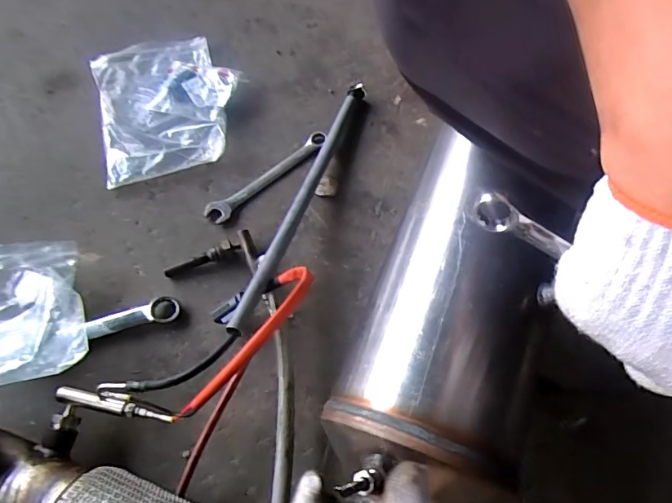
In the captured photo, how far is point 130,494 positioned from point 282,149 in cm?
42.9

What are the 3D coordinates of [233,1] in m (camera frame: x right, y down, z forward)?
(-0.170, -0.414, 0.783)

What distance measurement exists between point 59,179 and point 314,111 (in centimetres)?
34.5

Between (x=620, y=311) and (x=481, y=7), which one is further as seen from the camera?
(x=481, y=7)

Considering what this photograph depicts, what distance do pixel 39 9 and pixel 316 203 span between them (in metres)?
0.59

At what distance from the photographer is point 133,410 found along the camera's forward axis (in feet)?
1.44

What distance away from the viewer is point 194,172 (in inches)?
24.06

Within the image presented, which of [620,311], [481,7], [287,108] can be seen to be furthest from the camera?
[287,108]

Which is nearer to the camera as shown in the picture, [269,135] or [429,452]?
[429,452]

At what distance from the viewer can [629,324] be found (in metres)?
0.19

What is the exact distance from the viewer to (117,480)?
391 millimetres

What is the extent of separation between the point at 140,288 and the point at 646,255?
19.83 inches

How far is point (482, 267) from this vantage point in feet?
1.13

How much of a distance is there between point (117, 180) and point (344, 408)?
43.3cm

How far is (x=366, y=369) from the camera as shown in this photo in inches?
13.23

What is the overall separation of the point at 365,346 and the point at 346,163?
1.097ft

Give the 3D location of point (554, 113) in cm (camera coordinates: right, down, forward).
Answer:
(13.0, -8.2, 27.8)

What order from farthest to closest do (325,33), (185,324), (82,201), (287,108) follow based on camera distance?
(325,33) > (287,108) > (82,201) > (185,324)

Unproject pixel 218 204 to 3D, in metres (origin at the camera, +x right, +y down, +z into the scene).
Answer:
(-0.146, -0.059, 0.587)

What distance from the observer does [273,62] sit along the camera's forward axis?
2.329 feet

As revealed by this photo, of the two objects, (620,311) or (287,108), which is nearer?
(620,311)

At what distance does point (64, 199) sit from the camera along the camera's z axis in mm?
594

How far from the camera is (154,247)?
56.3cm
